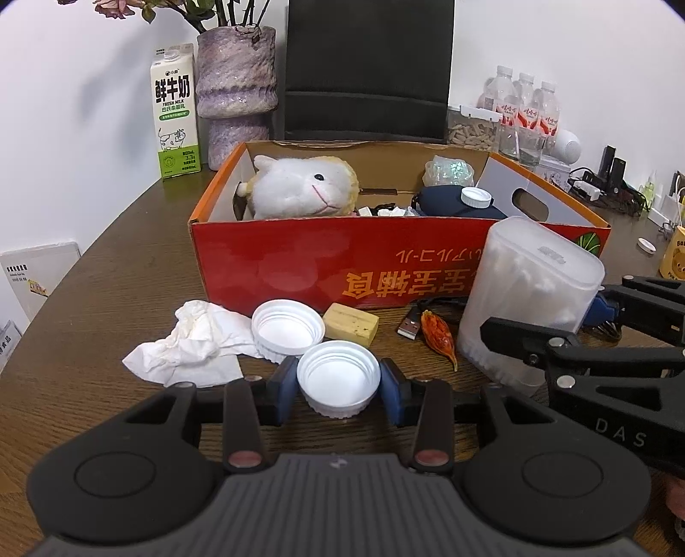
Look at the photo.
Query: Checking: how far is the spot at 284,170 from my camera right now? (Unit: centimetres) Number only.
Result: 19.6
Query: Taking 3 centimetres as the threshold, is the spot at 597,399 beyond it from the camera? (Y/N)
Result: Y
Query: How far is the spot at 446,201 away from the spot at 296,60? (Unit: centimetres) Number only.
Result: 31.2
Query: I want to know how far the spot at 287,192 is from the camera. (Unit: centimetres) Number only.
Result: 19.2
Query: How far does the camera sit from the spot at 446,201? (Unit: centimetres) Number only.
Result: 29.3
